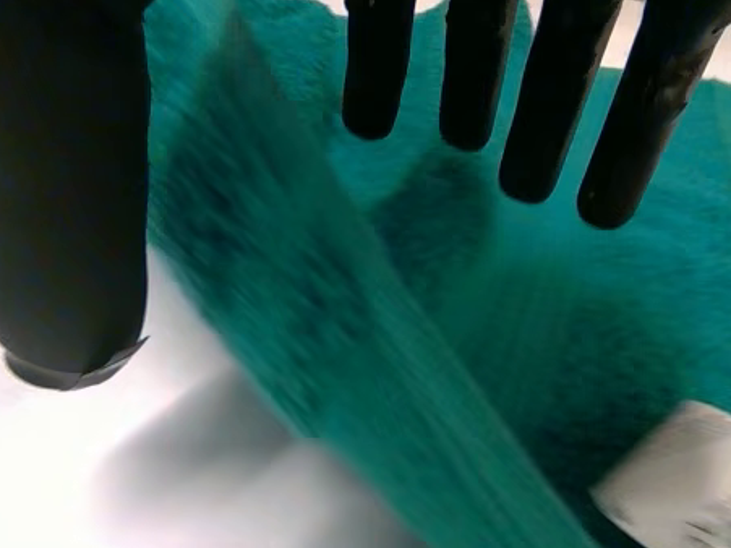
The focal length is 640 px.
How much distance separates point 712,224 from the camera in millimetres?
228

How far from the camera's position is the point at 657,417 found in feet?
0.493

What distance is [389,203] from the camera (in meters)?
0.218

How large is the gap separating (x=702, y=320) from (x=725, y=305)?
1.3 cm

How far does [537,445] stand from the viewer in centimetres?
14.1

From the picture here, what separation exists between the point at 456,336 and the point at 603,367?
0.126 feet

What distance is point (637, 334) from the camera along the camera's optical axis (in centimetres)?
17.5

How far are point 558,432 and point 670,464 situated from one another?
0.079 ft

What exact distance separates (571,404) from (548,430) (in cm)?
1.1

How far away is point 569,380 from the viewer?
15.9 centimetres

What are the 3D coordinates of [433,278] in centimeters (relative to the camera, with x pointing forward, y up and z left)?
(18.8, -0.1, -2.0)

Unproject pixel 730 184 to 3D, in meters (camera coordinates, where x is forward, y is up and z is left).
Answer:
(0.255, 0.036, -0.146)

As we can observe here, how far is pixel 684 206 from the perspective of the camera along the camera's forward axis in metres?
0.238

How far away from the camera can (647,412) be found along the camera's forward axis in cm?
15.1

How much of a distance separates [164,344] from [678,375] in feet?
0.428

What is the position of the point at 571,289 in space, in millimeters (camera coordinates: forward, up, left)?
(190, -5, -61)

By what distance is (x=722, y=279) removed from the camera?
0.660ft

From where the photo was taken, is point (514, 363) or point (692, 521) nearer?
point (692, 521)

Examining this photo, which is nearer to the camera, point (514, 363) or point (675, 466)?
point (675, 466)

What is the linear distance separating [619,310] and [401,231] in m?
0.070
